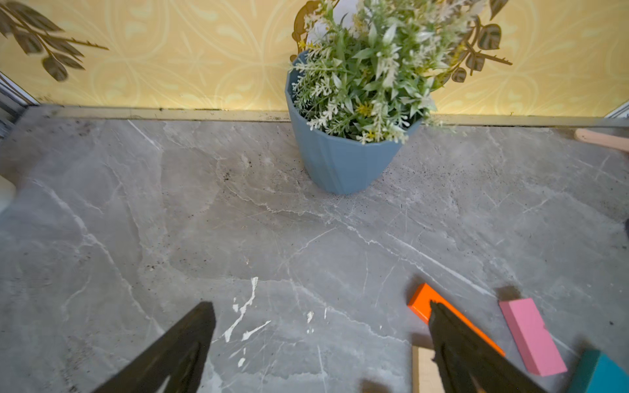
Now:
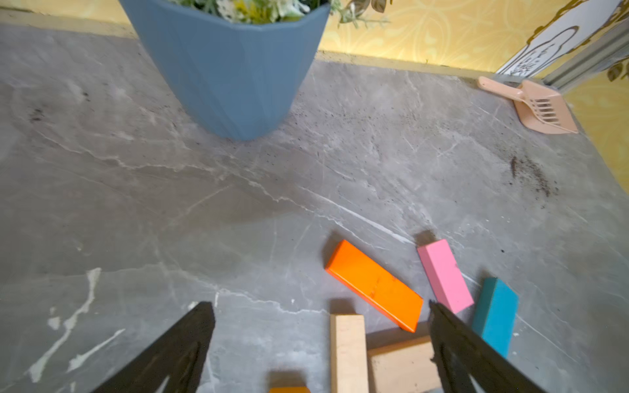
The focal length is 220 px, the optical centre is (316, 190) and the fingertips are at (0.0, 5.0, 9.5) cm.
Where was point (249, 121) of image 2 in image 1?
[353, 184]
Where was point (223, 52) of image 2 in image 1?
[352, 155]
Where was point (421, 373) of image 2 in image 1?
out of view
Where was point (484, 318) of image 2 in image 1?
[582, 391]
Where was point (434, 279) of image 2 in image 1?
[519, 337]
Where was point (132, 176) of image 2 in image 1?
[274, 217]
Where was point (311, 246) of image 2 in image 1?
[395, 284]
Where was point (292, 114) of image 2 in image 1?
[381, 174]
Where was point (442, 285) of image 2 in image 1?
[528, 344]
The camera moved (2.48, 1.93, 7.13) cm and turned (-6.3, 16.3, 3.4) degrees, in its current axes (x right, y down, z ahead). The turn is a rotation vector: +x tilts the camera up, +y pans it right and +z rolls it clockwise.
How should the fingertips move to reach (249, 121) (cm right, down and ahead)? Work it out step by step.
Match in image 1: (353, 184)
Lens distortion: small
With the camera's turn undone = (353, 184) rotated by (6.3, -16.3, -3.4) degrees = (289, 159)
Shift in x = 289 − 249 = 40 px
Pixels from centre = 289 − 316 = -27 px
Depth = (focal length × move right − pixels from centre × move ahead) ÷ shift = (220 × 2.48 − (-27) × 7.13) ÷ 40 = (545.6 − (-192.51)) ÷ 40 = 738.11 ÷ 40 = 18.5 cm
Right of the camera ≈ -5.6 cm
Down from the camera ≈ -5.4 cm
From the fingertips = (right, down, depth) − fingertips = (-5.6, -5.4, 18.5) − (0.0, 5.0, 9.5) = (-5.6, -10.4, 9.0) cm
Would closing now pinch that exact spot? no
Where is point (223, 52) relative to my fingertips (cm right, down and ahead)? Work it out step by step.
Match in image 1: (352, 155)
Lens distortion: small
With the camera's turn undone = (352, 155) rotated by (6.3, -16.3, -3.4) degrees = (286, 129)
Shift in y = 129 − 52 = 77 px
Pixels from centre = 129 − 190 = -61 px
Depth = (focal length × move down − pixels from centre × move ahead) ÷ shift = (220 × 1.93 − (-61) × 7.13) ÷ 77 = (424.6 − (-434.93)) ÷ 77 = 859.53 ÷ 77 = 11.2 cm
Right of the camera ≈ -4.7 cm
Down from the camera ≈ -6.5 cm
From the fingertips = (right, down, depth) − fingertips = (-4.7, -6.5, 11.2) − (0.0, 5.0, 9.5) = (-4.7, -11.5, 1.7) cm
Would closing now pinch that exact spot? no
